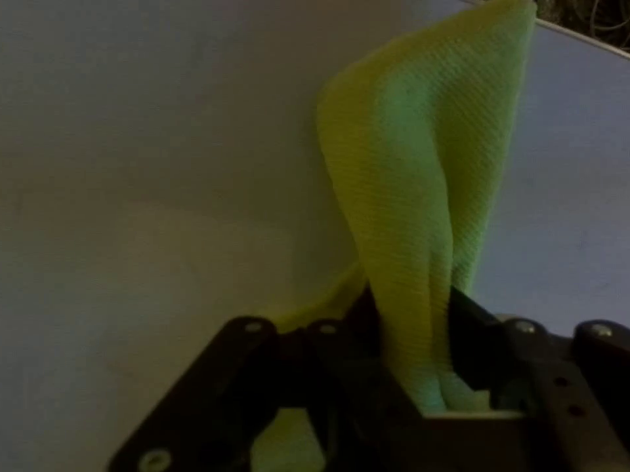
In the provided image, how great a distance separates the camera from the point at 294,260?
0.16m

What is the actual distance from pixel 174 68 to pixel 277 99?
0.03 metres

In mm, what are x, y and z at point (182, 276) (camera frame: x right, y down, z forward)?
(-44, 14, 159)

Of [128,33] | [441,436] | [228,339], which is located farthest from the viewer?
[128,33]

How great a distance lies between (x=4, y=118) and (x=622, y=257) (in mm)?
213

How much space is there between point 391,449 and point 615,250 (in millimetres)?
143

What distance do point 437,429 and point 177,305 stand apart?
10.3 cm

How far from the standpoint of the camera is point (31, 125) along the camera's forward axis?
0.14m

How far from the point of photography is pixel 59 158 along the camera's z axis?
148 mm

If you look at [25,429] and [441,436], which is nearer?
[441,436]

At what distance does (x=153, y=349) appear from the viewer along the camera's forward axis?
6.36 inches

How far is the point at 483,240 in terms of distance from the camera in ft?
0.53

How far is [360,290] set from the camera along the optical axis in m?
0.16

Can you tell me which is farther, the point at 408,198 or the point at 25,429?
the point at 25,429

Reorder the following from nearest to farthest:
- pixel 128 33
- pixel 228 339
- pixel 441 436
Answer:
1. pixel 441 436
2. pixel 228 339
3. pixel 128 33

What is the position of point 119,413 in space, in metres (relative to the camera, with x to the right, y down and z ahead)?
(-0.066, 0.060, 0.163)

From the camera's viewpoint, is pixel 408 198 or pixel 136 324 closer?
pixel 408 198

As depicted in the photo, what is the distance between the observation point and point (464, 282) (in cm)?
16.3

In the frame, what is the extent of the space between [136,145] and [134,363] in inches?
2.83

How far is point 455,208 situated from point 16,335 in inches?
5.75

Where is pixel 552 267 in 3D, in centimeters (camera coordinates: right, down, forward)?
(8.7, 1.2, 17.4)

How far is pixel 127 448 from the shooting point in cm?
8.4

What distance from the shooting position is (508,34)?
137mm
